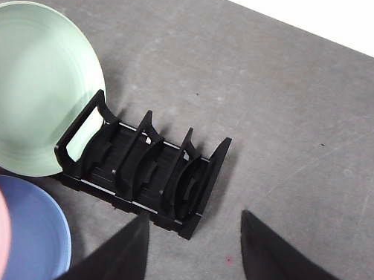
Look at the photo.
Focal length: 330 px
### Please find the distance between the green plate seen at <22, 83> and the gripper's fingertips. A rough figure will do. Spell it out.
fourteen inches

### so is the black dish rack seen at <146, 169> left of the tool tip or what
yes

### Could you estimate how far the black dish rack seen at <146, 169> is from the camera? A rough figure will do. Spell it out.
eighteen inches

